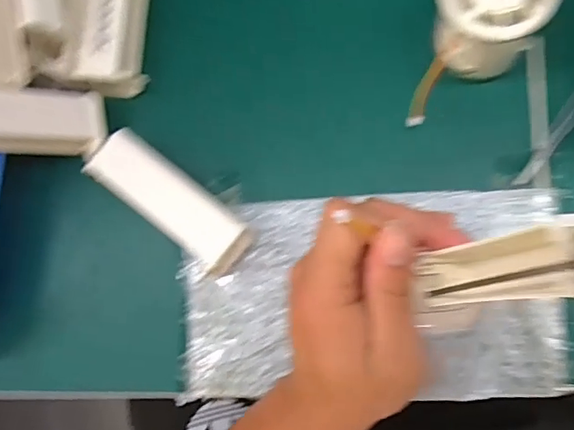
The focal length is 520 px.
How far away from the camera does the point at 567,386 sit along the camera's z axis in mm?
282

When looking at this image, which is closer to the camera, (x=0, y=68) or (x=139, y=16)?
(x=0, y=68)

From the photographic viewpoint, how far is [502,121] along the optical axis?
1.061 ft

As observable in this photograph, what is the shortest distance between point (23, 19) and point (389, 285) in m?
0.259

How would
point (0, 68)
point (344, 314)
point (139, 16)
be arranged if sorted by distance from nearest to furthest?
point (344, 314), point (0, 68), point (139, 16)

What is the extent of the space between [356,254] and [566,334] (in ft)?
0.512

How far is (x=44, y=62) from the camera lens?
13.05 inches

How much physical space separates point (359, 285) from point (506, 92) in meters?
0.175

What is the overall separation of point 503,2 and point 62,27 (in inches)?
9.97

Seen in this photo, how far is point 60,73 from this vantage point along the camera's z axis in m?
0.338

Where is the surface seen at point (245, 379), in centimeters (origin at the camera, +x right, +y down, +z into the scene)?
(-2.4, 10.3, 31.9)

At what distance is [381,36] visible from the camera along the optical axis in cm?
34.9

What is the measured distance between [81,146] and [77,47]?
0.195 ft

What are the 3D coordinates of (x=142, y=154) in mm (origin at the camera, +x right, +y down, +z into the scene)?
(-85, -35, 329)

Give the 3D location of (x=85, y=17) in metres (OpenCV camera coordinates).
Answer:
(-0.122, -0.119, 0.347)

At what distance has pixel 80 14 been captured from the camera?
0.346 m

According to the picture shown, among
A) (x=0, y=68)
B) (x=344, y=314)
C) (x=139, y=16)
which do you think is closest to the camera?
(x=344, y=314)

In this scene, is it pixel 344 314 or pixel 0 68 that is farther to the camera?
pixel 0 68

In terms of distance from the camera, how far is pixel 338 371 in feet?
0.759

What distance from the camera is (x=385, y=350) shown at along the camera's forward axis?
22.6cm

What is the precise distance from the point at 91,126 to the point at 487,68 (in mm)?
244

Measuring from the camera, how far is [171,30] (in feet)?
1.203

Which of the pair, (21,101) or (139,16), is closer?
(21,101)
